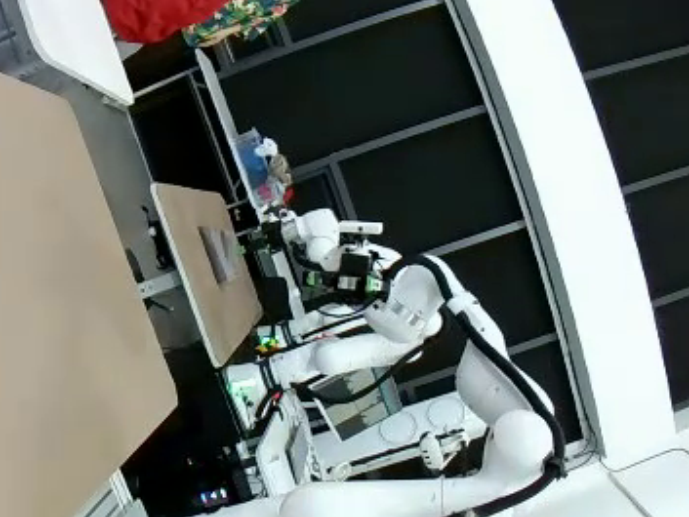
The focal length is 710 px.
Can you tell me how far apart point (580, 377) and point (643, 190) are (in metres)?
1.285

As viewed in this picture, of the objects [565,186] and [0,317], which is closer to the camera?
[0,317]

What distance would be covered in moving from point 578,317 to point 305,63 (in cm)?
239.2

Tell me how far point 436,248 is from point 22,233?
3.932m

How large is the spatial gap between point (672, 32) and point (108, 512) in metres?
4.484

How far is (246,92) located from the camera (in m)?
4.606

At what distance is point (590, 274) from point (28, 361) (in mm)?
4083

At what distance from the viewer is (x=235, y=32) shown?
3.086m

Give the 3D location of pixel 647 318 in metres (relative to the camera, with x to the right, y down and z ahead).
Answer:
(1.978, 0.344, 4.329)

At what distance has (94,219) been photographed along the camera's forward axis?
3.659ft

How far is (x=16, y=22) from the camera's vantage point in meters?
1.144

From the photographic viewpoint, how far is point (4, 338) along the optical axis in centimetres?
70.4

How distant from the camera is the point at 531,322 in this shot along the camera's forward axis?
4.615 m

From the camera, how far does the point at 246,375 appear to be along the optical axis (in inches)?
85.71

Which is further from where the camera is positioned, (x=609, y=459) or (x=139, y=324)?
(x=609, y=459)

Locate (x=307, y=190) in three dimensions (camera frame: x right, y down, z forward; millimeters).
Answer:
(-236, -450, 4625)

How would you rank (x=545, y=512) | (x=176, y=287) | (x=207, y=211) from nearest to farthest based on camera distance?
(x=176, y=287)
(x=207, y=211)
(x=545, y=512)

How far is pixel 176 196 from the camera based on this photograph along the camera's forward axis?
7.284 ft

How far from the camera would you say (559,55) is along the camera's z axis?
13.933ft

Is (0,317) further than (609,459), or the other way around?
(609,459)

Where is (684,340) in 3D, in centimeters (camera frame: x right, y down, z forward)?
(229.5, 48.4, 437.7)

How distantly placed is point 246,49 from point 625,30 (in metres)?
2.483

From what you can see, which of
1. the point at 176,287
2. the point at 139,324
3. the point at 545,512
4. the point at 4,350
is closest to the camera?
the point at 4,350
